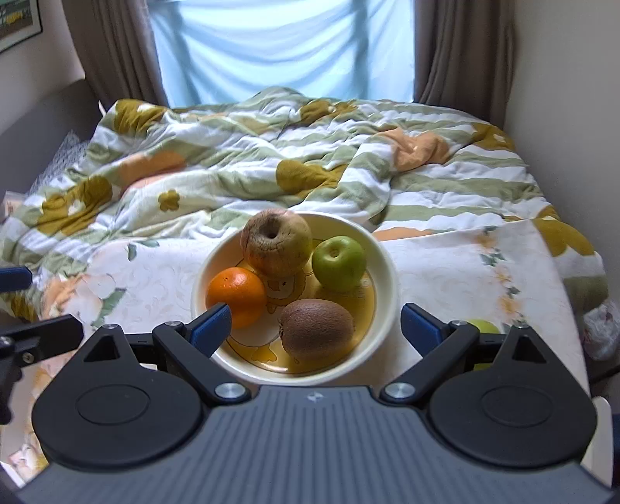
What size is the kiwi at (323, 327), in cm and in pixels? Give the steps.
Actual size: about 6.2 cm
Endpoints: (279, 332), (353, 324)
Size in the image = sqrt((353 - 279)^2 + (332 - 324)^2) = 74 px
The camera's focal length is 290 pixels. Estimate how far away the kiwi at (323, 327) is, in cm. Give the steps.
Distance from the camera = focal length * actual size / size in the image = 290 * 6.2 / 74 = 24.3 cm
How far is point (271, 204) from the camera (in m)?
0.700
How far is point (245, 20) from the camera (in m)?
1.078
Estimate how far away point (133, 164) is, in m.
0.779
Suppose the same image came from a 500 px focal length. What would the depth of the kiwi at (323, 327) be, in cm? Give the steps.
Distance from the camera = focal length * actual size / size in the image = 500 * 6.2 / 74 = 41.9 cm
